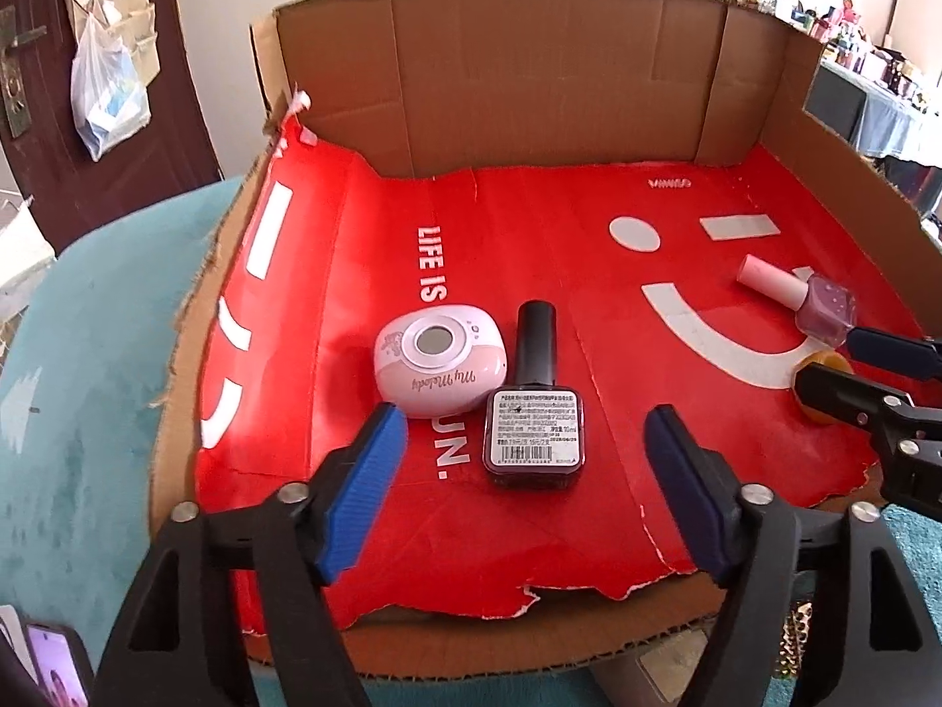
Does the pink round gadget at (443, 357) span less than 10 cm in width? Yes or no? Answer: yes
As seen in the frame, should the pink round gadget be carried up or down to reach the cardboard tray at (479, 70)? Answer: up
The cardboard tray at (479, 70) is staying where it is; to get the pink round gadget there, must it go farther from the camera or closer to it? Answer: farther
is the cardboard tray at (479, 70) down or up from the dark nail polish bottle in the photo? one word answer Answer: up
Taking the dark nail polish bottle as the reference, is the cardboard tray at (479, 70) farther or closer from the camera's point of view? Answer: farther
